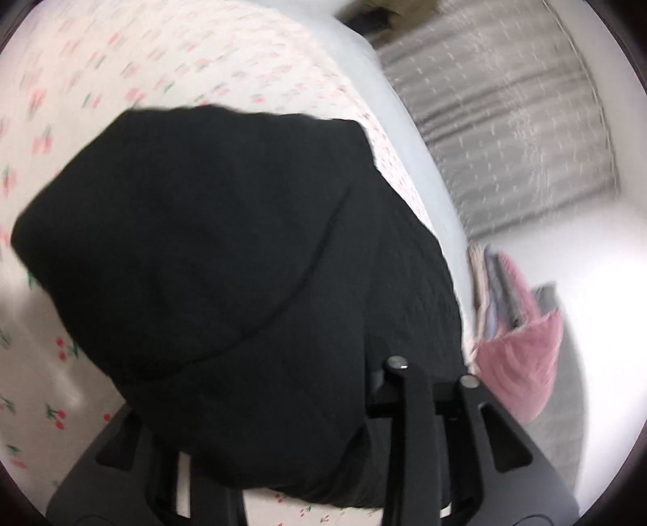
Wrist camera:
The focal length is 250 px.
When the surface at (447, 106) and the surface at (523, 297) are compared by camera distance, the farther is the surface at (447, 106).
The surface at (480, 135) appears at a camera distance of 164 centimetres.
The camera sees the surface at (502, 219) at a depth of 197 centimetres.
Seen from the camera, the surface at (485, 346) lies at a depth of 71 centimetres.
